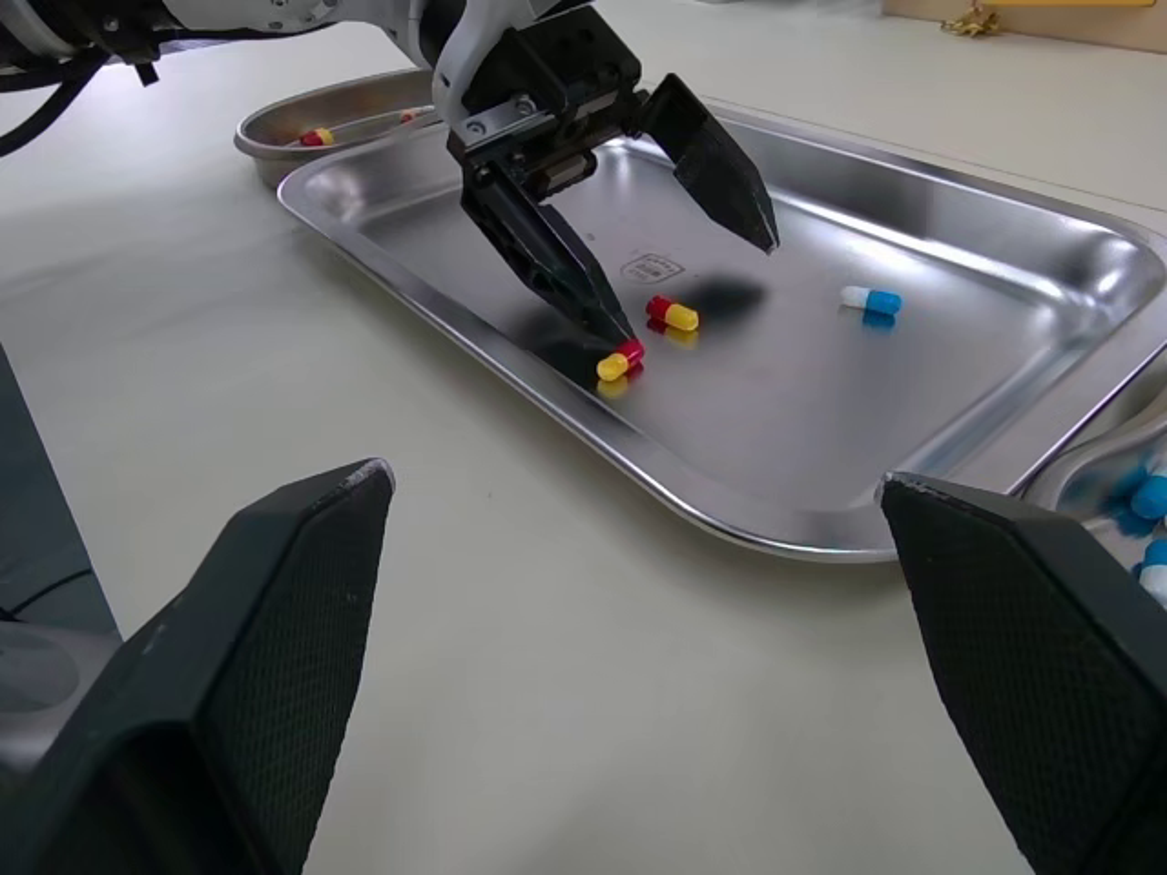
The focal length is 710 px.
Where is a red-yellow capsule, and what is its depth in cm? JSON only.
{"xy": [666, 310], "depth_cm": 24.5}
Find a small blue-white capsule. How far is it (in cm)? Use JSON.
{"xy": [865, 299], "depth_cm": 24.7}
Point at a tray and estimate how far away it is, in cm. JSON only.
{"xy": [763, 423], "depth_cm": 20.5}
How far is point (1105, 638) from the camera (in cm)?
6.0
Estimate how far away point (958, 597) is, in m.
0.083
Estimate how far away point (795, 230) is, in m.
0.297
